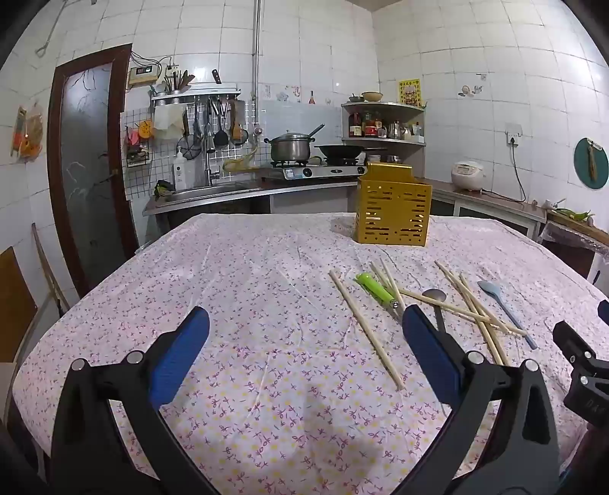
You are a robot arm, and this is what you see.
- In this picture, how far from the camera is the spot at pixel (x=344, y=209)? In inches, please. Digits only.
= 58.9
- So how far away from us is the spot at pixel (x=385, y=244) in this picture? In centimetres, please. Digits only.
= 47.1
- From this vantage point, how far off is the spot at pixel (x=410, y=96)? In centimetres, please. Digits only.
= 171.5
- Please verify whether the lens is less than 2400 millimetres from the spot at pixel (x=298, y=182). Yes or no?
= Yes.
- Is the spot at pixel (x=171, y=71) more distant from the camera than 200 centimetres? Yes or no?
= No.
